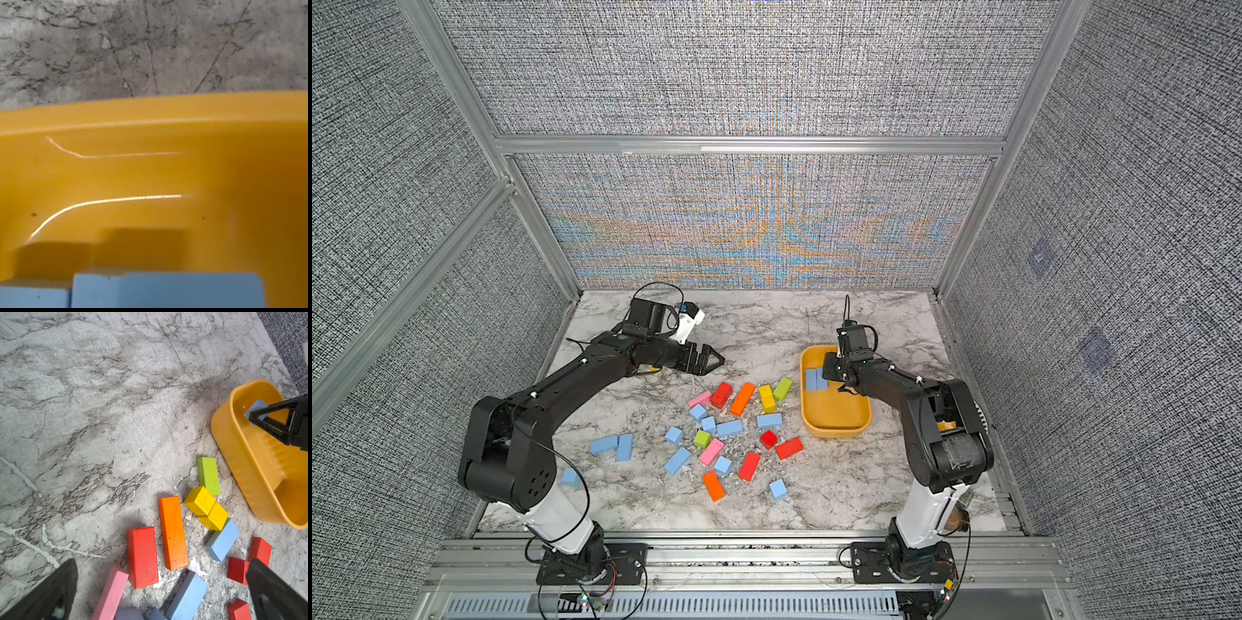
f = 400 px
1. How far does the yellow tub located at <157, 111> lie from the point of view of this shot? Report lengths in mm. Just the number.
83
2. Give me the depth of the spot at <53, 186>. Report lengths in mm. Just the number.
147
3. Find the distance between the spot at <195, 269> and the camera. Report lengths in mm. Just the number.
140
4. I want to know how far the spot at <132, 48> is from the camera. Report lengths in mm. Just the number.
162
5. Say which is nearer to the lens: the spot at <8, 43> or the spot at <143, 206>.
spot at <143, 206>
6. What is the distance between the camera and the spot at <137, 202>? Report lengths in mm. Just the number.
149
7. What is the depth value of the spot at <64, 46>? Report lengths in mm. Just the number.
170
